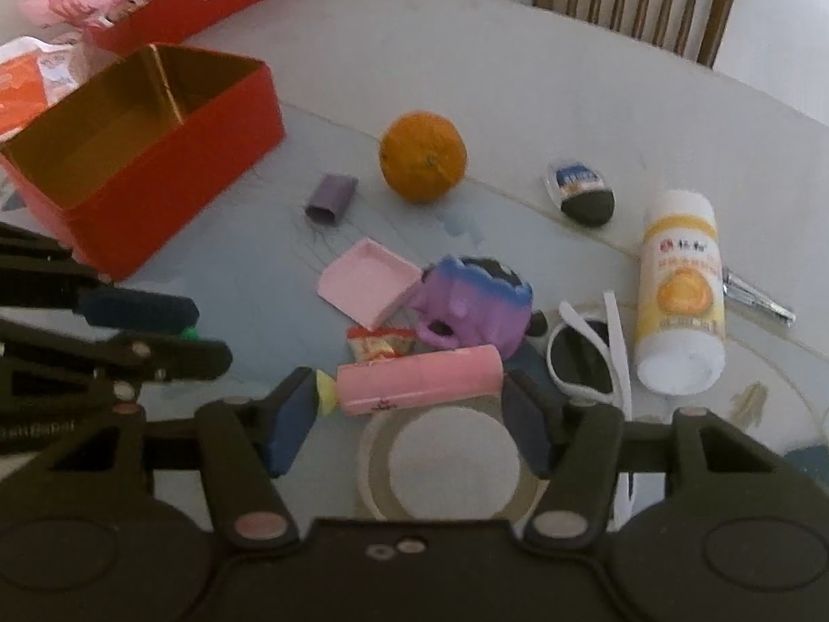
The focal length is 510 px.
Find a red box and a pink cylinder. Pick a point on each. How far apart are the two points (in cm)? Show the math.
Red box: at (69, 169), depth ≈ 36.9 cm
Pink cylinder: at (429, 379), depth ≈ 14.0 cm
Difference across the image ≈ 33.3 cm
Depth difference = 36.9 - 14.0 = 22.9 cm
Total distance = √(difference across the image² + depth difference²) = √(33.3² + 22.9²) = 40.4 cm
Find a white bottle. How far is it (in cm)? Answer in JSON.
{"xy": [682, 317], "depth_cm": 20.1}
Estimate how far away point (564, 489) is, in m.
0.07
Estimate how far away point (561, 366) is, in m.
0.23
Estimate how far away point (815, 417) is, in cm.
20.0
